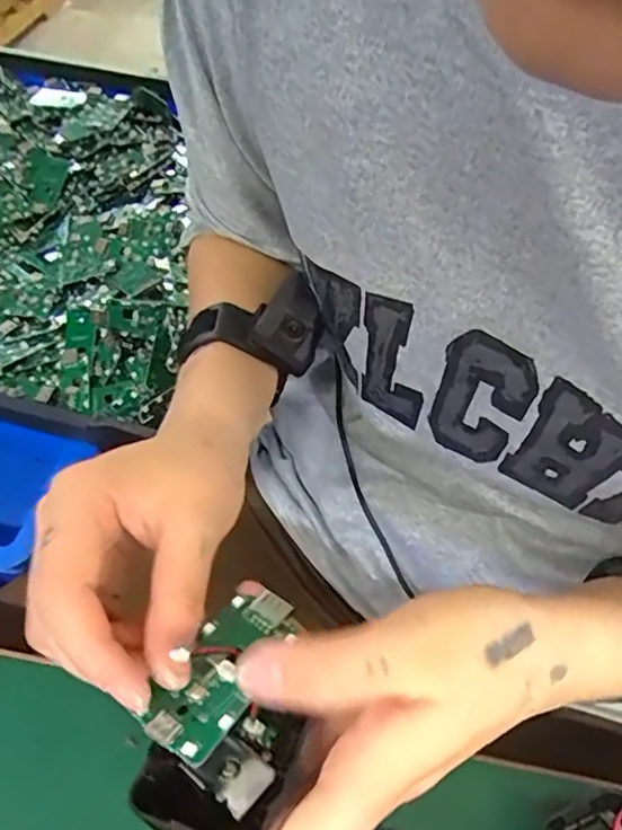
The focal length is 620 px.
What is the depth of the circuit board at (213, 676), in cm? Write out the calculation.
Edge pixels: (286, 601), (158, 745)
Real size ≈ 6.7 cm
Size in pixels = sqrt((286 - 158)^2 + (745 - 601)^2) = 193 px
Distance from the camera = focal length * real size / size in pixels = 620 * 6.7 / 193 = 21.5 cm
